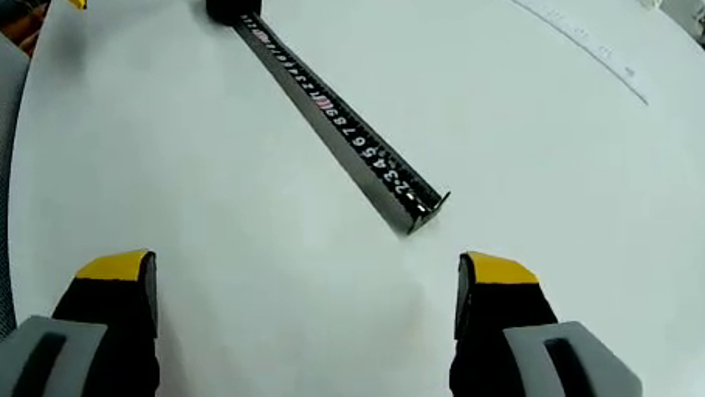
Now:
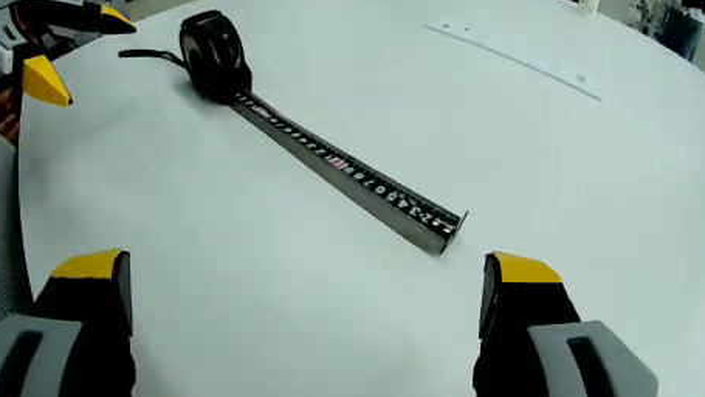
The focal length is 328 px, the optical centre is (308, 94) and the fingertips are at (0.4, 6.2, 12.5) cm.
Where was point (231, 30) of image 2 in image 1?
out of view
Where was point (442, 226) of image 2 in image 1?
[417, 202]
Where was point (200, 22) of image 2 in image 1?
out of view
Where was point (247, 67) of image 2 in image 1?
out of view
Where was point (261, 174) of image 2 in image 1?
[249, 103]
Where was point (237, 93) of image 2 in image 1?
[244, 15]
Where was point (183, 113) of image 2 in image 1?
[189, 30]
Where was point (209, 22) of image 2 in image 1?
out of view
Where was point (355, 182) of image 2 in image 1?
[334, 127]
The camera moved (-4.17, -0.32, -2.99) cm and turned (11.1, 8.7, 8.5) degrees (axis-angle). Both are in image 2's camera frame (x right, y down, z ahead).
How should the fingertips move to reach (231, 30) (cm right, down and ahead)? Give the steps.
Match in image 1: out of view, so can't triangulate
Estimated depth ≈ 31.8 cm
Right of the camera ≈ -7.7 cm
Down from the camera ≈ -6.5 cm
Offset = (right, down, depth) - fingertips = (-7.7, -6.5, 31.8) - (0.4, 6.2, 12.5) = (-8.1, -12.7, 19.3) cm
Between the fingers? no
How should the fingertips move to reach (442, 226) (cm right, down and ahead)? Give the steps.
Match in image 1: (417, 202)
Lens distortion: too large to triangulate
Estimated depth ≈ 18.6 cm
Right of the camera ≈ 8.6 cm
Down from the camera ≈ 8.4 cm
Offset = (right, down, depth) - fingertips = (8.6, 8.4, 18.6) - (0.4, 6.2, 12.5) = (8.2, 2.2, 6.1) cm
Between the fingers? no
